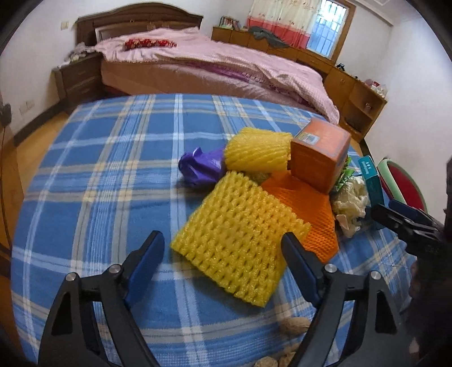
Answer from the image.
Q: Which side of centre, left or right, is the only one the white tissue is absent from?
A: left
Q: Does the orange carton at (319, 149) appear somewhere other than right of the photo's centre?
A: no
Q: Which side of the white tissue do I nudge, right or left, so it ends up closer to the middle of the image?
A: right
